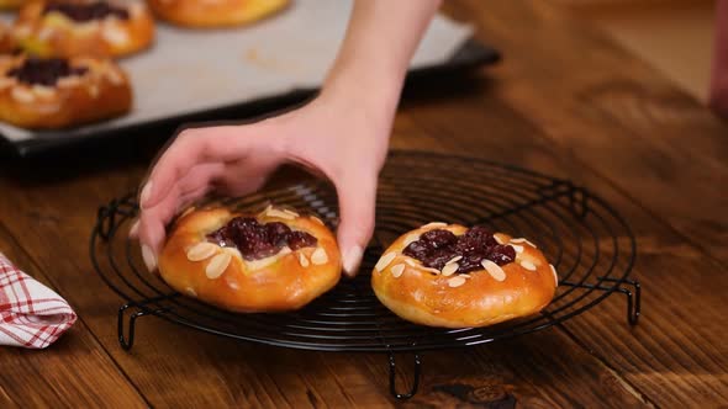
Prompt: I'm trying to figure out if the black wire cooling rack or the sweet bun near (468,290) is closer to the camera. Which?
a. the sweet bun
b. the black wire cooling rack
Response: a. the sweet bun

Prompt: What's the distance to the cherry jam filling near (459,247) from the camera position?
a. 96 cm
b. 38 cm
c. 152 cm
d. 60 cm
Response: a. 96 cm

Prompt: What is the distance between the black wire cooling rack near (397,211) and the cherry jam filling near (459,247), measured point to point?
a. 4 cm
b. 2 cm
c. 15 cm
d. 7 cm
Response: c. 15 cm

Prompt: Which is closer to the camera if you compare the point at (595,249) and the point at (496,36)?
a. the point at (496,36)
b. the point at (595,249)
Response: b. the point at (595,249)

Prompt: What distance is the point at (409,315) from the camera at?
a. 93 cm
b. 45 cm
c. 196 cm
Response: a. 93 cm

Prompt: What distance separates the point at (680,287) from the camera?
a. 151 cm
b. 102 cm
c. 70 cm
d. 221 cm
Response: b. 102 cm

